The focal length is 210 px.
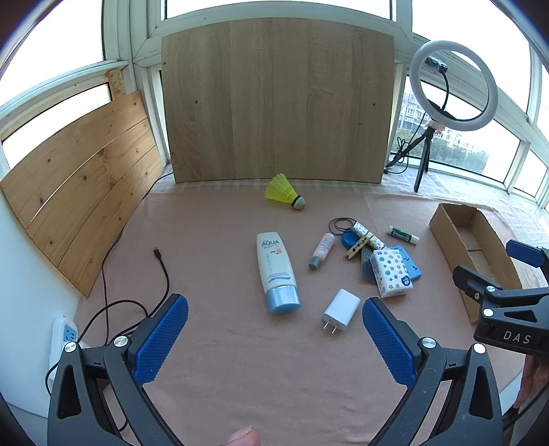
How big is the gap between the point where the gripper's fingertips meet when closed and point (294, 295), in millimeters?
152

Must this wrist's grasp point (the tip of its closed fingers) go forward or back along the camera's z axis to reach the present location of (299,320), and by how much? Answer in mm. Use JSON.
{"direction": "forward", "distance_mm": 141}

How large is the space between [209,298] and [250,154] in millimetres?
342

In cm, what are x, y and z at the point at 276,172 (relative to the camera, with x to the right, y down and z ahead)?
(0.0, -15.2, 50.3)

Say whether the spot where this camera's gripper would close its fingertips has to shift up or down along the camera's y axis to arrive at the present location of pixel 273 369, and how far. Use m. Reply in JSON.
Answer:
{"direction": "down", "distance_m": 0.134}

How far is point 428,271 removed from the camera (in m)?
0.313

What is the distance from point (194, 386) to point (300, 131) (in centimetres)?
51.7

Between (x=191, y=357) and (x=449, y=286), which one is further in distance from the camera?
(x=449, y=286)

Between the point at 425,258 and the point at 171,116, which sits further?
the point at 171,116

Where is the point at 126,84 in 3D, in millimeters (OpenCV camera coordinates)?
(-390, -392, 340)

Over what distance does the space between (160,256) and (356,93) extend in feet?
1.758

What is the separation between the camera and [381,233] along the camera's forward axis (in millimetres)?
381

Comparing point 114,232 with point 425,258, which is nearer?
point 425,258

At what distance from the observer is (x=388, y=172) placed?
1.825ft

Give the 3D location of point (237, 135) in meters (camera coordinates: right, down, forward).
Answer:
(-0.089, -0.229, 0.448)

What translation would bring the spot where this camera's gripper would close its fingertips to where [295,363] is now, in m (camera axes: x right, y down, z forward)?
(0.025, 0.128, 0.099)

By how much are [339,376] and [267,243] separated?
0.227 meters

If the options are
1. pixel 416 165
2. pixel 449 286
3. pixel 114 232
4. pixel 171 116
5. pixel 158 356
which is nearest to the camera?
pixel 158 356

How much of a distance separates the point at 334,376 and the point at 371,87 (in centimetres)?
55.9

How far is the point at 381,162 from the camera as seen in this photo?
0.473m

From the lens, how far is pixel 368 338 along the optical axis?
246 millimetres

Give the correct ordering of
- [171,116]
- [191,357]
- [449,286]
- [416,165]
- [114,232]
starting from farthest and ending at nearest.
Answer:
1. [416,165]
2. [171,116]
3. [114,232]
4. [449,286]
5. [191,357]

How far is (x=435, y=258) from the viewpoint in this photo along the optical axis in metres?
0.332

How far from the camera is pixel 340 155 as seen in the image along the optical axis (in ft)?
1.543

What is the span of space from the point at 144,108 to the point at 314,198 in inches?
20.84

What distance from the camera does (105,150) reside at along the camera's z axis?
12.60 inches

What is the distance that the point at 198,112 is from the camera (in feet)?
1.350
